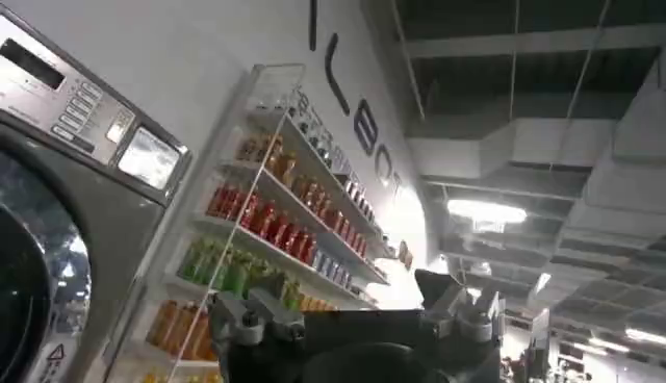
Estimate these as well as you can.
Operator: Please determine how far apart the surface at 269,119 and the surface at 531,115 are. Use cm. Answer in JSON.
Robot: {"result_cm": 406.3}
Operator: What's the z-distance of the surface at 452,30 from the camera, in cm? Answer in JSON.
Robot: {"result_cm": 385.7}
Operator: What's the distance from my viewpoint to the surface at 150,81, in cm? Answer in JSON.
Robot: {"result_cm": 153.8}
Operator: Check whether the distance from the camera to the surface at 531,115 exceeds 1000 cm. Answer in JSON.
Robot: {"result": false}
